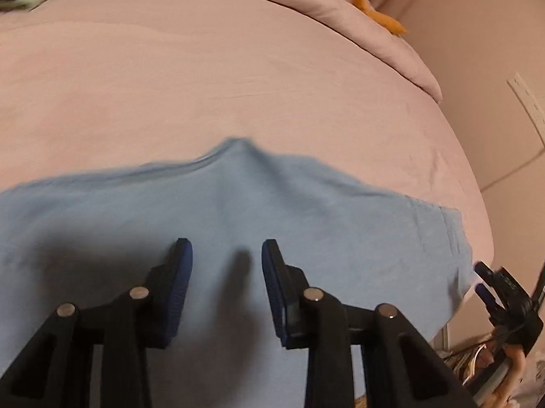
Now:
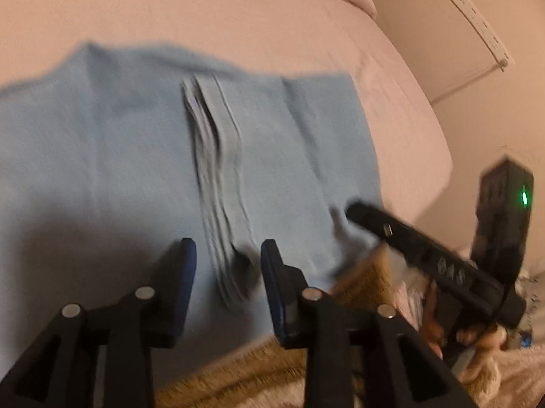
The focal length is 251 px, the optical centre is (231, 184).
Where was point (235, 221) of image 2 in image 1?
hidden
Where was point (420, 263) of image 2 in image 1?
moved
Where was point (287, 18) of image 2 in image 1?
[379, 118]
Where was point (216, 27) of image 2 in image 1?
[330, 129]
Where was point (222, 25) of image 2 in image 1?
[334, 127]
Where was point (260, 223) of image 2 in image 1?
hidden
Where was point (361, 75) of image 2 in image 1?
[433, 178]
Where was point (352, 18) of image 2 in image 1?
[424, 109]
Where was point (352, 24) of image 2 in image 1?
[425, 117]
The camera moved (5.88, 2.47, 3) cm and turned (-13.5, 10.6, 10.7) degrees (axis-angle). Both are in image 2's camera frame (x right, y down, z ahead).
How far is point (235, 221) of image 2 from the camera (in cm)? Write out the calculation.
In image 1: hidden, so can't triangulate
Estimated depth ≈ 14.4 cm
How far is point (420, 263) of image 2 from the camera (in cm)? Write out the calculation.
In image 1: it moved, so can't triangulate
Estimated depth ≈ 12.2 cm
